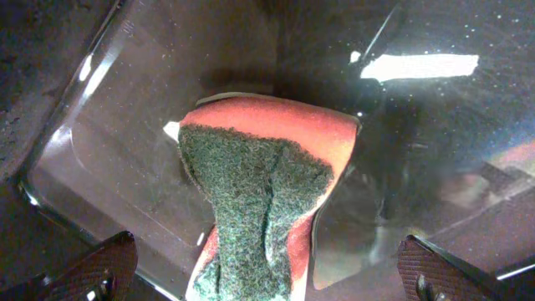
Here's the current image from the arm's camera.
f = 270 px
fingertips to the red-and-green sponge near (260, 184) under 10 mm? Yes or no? No.
